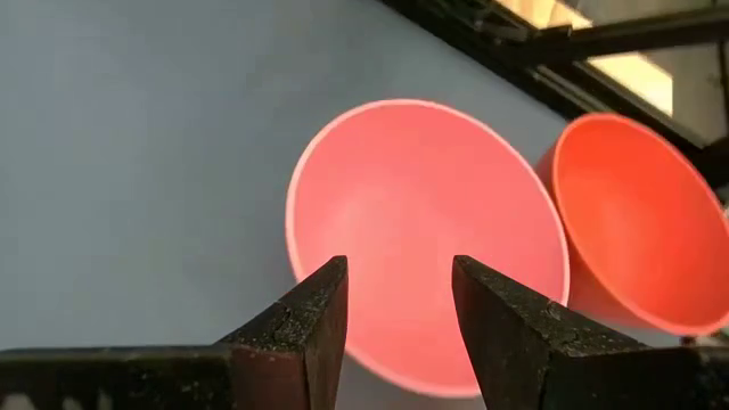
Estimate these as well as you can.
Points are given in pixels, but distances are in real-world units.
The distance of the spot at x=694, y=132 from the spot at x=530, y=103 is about 20 cm.
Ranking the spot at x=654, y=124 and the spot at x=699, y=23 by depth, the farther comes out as the spot at x=654, y=124.
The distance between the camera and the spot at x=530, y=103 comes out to 36 cm.
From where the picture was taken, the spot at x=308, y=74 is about 27 cm away.
